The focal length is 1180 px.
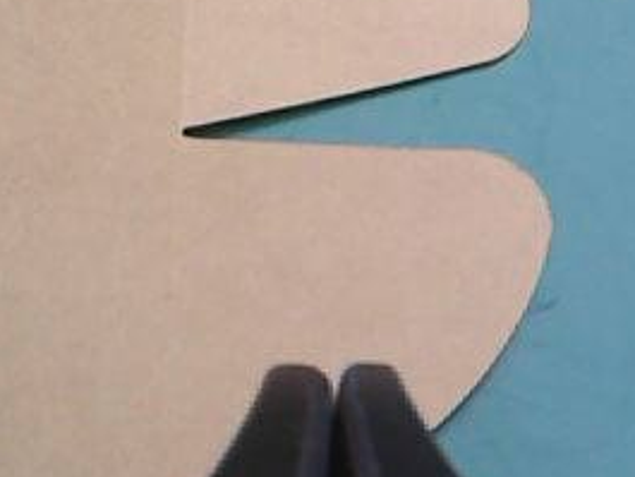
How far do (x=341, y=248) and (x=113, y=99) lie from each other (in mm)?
72

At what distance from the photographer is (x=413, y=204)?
30.3 centimetres

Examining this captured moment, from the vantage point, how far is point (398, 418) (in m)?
0.107

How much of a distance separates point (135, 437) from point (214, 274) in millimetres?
43

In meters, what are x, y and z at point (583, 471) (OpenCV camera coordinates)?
(0.061, 0.053, 0.279)

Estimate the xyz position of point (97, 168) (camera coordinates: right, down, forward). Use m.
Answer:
(-0.056, -0.018, 0.301)

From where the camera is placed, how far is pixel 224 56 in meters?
0.318

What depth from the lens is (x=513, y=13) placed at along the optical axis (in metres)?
0.332

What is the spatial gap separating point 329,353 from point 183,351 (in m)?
0.035

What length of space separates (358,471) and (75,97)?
0.229 metres

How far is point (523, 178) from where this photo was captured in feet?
1.014

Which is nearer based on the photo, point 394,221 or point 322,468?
point 322,468

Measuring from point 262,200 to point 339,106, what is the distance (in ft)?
0.114

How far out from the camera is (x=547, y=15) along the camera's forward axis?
0.332 meters

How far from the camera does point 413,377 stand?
28.4 centimetres

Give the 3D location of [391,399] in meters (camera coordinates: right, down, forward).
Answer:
(0.007, 0.015, 0.112)

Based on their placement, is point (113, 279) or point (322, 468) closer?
point (322, 468)

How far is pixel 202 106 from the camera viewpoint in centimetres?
31.1

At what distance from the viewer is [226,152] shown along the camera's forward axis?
0.306 metres

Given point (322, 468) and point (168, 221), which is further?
point (168, 221)

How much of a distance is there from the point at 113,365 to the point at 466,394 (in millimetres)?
83
